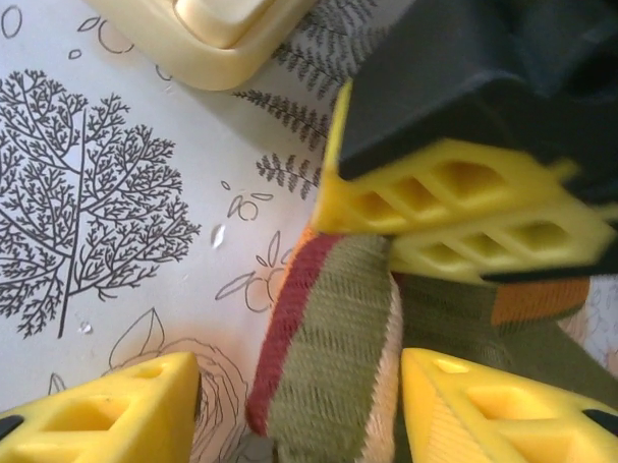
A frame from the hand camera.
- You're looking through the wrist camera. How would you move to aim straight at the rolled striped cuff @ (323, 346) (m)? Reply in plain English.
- I'd say 0.005 meters right and 0.009 meters up.
